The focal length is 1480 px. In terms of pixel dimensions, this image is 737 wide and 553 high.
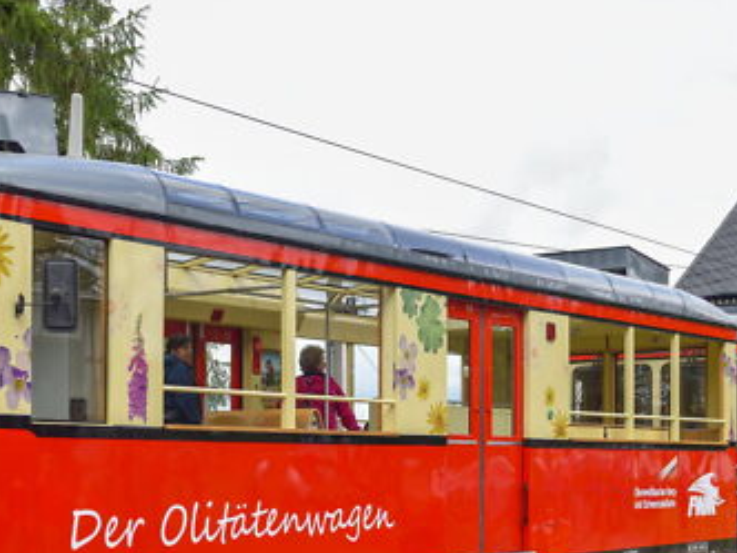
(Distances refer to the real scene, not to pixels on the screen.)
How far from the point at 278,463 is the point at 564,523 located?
3.56 m

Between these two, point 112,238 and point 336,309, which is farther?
point 336,309

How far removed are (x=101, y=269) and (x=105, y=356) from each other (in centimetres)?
42

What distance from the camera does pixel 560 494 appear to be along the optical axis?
1103 cm

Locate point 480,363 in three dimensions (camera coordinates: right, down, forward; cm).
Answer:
(76, 59, 1018)

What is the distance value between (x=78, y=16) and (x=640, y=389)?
8.58 metres

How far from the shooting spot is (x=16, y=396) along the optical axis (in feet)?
21.8

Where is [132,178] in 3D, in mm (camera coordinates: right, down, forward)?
(-1185, -490, 7370)

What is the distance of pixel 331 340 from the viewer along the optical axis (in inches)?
348

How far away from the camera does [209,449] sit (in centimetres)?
773

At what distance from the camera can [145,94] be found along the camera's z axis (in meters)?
18.1

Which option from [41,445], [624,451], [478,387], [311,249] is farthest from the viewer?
[624,451]

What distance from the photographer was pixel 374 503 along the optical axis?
8996mm

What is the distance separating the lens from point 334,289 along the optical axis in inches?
346

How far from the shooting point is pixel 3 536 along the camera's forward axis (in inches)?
255

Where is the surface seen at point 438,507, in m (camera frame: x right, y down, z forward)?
(0.45, 1.50, 9.63)

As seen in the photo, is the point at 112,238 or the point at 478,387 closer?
the point at 112,238

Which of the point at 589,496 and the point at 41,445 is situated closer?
the point at 41,445

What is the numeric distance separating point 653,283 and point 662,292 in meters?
1.03

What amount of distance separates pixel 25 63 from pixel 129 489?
10588 mm

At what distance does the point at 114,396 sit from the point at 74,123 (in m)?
2.34

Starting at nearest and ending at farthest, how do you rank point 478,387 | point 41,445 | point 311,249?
point 41,445 < point 311,249 < point 478,387

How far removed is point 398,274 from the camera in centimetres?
930
